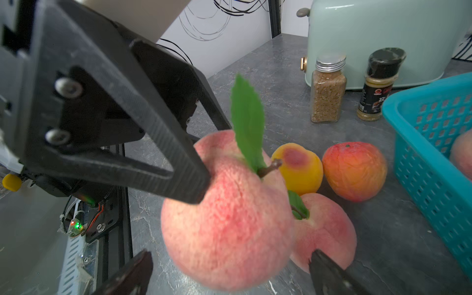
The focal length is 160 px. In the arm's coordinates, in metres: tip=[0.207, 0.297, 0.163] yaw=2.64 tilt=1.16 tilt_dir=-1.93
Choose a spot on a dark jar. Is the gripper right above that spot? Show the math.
Dark jar: at (378, 87)
Spot straight below the gripper: (232, 240)
Offset right in the image ≈ 0.206 m
Offset up in the image ≈ 0.213 m
Image right, in the arm's axes = (cos(yaw), sin(yaw)) = (cos(2.64), sin(2.64)) = (-0.877, 0.481)
Image up, in the arm's axes = (-sin(yaw), cos(yaw)) = (-0.481, -0.877)
Move = offset right × image right + offset up × image up = 0.206 × (-0.877, 0.481) + 0.213 × (-0.481, -0.877) = (-0.283, -0.088) m
New position = tip + move = (0.207, 0.297) + (-0.283, -0.088) = (-0.076, 0.209) m
Length of the move = √((-0.283)² + (-0.088)²) = 0.296 m
Lined up (within 0.02 m)? 0.296 ≥ 0.02, so no
